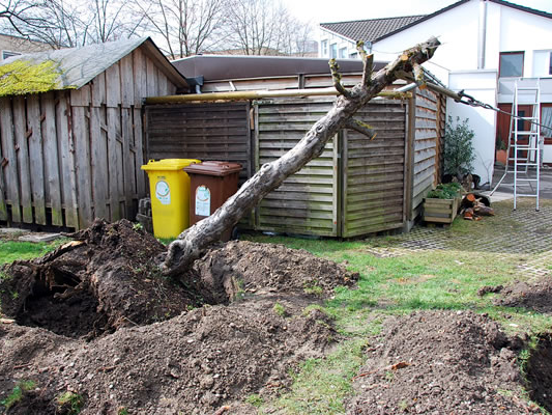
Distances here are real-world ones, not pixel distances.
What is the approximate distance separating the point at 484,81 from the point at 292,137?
9038mm

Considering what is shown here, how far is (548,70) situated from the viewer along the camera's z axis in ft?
77.0

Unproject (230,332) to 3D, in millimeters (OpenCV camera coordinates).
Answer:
(-352, 964, 3765)

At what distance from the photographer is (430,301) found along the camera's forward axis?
5095 mm

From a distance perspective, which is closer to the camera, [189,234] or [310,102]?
[189,234]

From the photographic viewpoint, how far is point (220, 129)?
8622mm

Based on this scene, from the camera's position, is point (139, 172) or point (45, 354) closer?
point (45, 354)

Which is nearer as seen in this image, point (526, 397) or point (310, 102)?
point (526, 397)

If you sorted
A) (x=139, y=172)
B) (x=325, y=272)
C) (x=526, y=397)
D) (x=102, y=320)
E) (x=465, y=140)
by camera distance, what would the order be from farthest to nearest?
(x=465, y=140), (x=139, y=172), (x=325, y=272), (x=102, y=320), (x=526, y=397)

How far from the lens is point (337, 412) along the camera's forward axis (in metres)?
3.04

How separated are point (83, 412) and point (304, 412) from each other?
138cm

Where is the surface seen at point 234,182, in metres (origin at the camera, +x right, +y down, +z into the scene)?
(-0.69, -0.42, 8.12)

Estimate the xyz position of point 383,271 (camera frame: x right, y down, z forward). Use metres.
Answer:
(1.40, 0.83, 6.34)

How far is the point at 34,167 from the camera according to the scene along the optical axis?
28.7ft

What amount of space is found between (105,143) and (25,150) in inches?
61.0

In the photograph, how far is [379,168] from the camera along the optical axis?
8381 millimetres

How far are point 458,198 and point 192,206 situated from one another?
19.3ft

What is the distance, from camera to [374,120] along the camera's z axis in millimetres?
8130

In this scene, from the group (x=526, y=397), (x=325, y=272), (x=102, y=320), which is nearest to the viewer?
(x=526, y=397)

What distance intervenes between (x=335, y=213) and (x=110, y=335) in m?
4.99

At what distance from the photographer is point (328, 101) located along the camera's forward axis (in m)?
7.82

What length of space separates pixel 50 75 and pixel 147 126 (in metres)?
1.84

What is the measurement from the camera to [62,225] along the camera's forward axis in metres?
8.53
